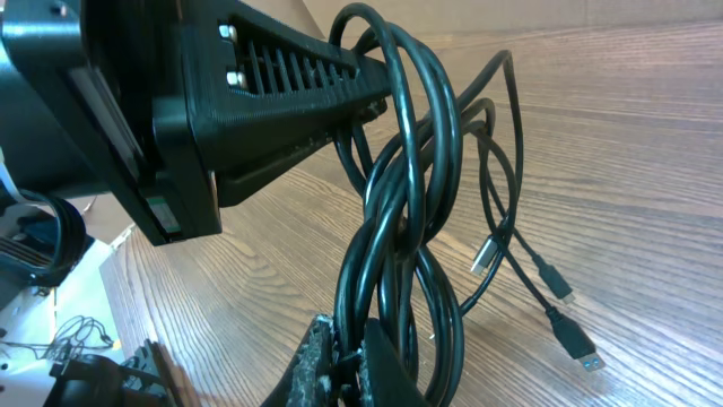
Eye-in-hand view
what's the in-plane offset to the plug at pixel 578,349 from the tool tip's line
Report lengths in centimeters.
I'd say 17.5 cm right and 15.7 cm down.

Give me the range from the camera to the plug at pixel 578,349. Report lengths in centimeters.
The depth is 29.1 cm.

